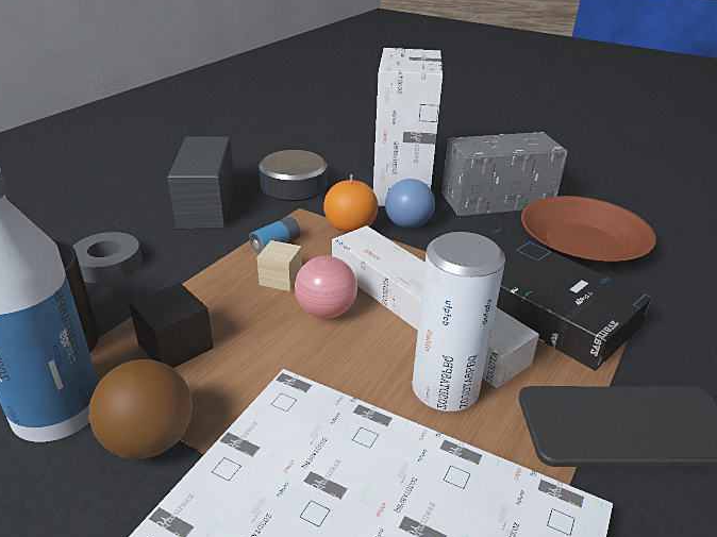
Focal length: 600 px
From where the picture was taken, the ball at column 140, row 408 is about 38 cm away.
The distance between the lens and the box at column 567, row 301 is 53 cm.
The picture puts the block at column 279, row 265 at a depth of 57 cm.
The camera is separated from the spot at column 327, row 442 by 41 cm.
